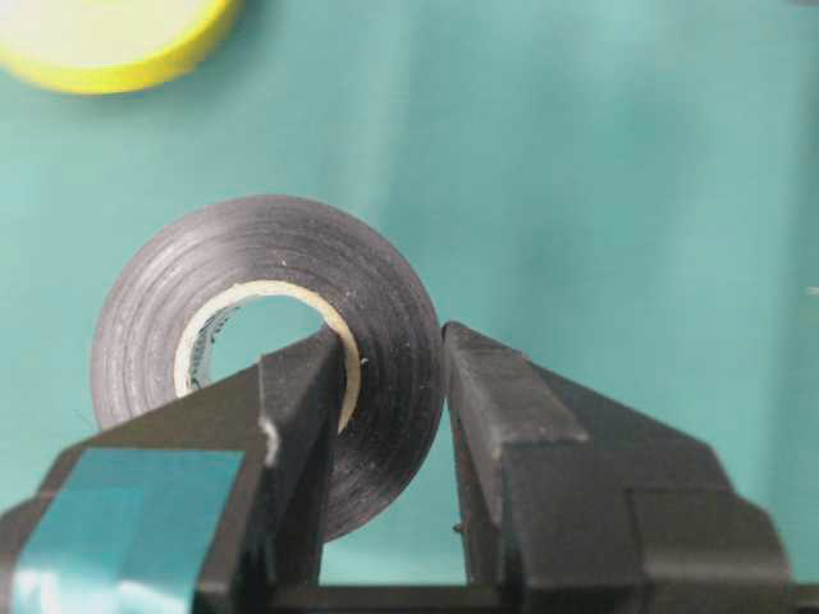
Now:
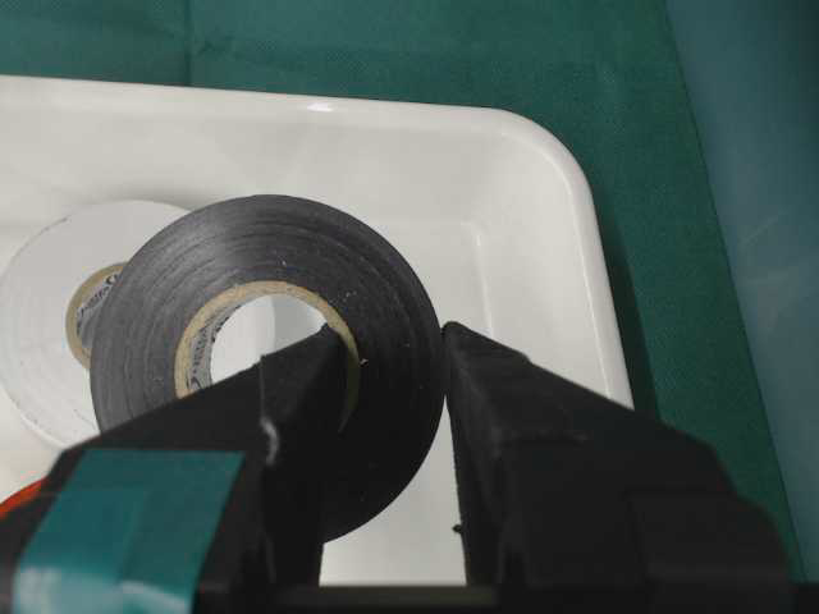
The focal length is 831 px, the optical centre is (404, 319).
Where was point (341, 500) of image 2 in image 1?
moved
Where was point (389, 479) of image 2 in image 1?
moved
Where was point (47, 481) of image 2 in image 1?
on the gripper
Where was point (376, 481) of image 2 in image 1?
moved
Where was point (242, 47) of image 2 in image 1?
out of view
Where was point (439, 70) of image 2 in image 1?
out of view
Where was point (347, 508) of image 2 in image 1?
moved
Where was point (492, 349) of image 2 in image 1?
on the gripper
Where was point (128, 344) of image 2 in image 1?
moved
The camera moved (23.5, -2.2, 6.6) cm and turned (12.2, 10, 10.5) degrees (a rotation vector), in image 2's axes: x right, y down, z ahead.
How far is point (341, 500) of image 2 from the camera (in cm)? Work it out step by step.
Same point in image 1: it moved, so can't triangulate
Depth ≈ 15.0 cm
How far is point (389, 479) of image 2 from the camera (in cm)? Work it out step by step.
Same point in image 1: it moved, so can't triangulate
Depth ≈ 15.1 cm
